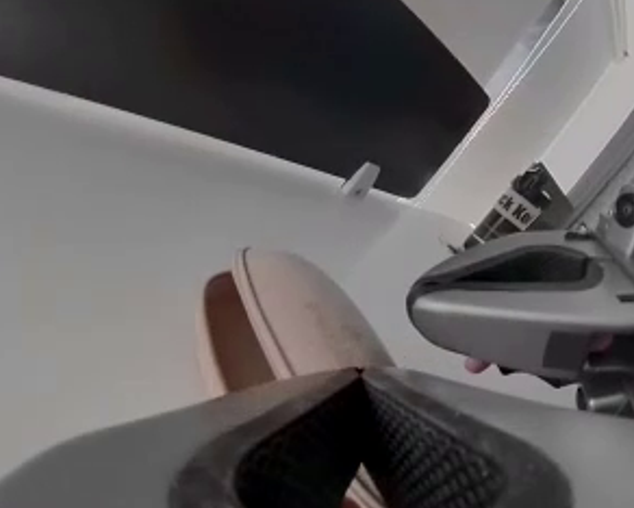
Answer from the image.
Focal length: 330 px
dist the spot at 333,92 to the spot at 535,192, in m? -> My estimate is 0.430 m.
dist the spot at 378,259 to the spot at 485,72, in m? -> My estimate is 0.658 m.
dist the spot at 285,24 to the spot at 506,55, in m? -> My estimate is 0.726 m.
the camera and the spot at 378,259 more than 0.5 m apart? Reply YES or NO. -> NO
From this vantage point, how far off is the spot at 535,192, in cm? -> 52.3 cm from the camera.
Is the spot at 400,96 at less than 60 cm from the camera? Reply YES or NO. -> YES
